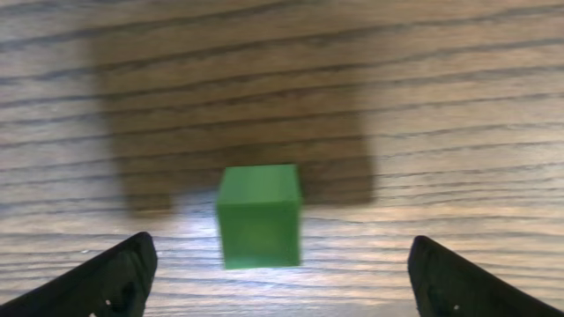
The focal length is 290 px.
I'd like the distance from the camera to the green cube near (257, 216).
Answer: Close to 9 cm.
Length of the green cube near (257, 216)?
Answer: Estimated 4 cm.
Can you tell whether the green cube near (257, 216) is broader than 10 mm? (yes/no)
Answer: yes
